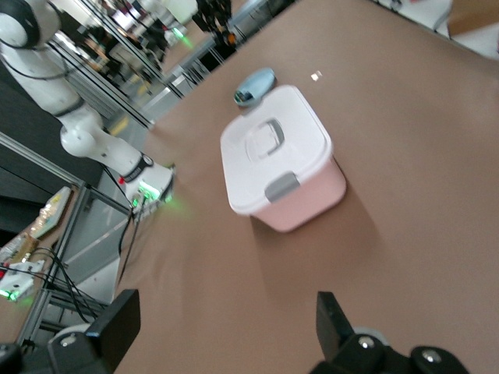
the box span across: 229 mm
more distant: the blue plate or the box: The blue plate
